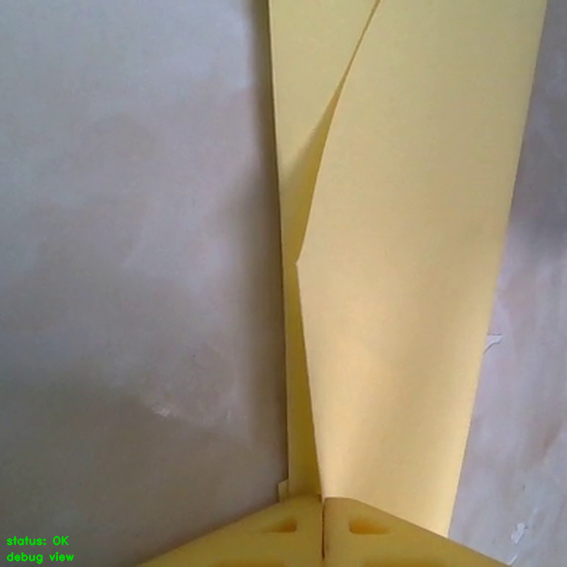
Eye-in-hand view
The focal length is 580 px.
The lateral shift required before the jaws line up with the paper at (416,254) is 1.7 centimeters right.
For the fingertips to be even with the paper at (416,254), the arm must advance 2.9 centimeters.
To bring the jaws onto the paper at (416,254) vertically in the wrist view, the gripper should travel 3.6 centimeters up.
